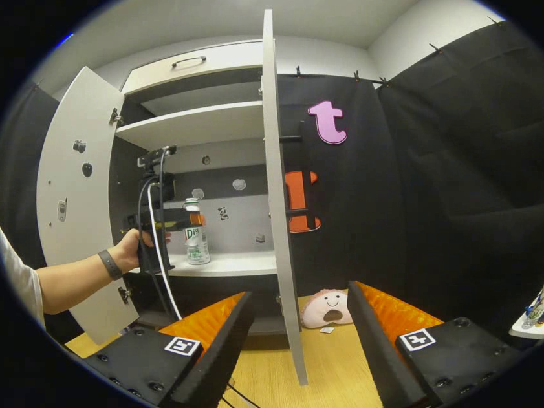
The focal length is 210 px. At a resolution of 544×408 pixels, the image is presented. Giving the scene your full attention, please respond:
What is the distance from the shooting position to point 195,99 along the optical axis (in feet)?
2.02

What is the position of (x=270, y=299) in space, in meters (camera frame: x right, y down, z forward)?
(-0.012, 0.363, 0.628)

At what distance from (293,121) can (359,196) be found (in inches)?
20.35

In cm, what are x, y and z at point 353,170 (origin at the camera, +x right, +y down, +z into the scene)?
(38.2, -18.1, 90.3)

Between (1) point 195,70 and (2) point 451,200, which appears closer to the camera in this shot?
(1) point 195,70

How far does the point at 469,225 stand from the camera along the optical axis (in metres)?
0.54

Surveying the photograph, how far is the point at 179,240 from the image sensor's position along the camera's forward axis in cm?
74.0

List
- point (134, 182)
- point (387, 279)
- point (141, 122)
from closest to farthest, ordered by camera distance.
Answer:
point (141, 122)
point (134, 182)
point (387, 279)

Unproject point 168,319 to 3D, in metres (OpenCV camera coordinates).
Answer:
(-0.345, 0.416, 0.502)

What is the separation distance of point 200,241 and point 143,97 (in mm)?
576

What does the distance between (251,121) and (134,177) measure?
0.46 m

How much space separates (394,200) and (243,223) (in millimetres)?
727

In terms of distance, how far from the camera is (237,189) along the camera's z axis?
74.8 cm

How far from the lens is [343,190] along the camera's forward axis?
2.974ft

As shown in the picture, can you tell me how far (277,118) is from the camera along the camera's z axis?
0.703 feet

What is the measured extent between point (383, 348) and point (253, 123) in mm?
630

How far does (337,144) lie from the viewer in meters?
0.92

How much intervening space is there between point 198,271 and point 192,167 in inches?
18.11

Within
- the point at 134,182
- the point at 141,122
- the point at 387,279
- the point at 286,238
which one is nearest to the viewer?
the point at 286,238

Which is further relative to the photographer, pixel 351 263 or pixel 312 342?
pixel 351 263

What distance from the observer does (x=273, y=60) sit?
0.711 feet

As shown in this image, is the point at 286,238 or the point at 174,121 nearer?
the point at 286,238

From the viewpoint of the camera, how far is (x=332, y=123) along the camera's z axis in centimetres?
91.0
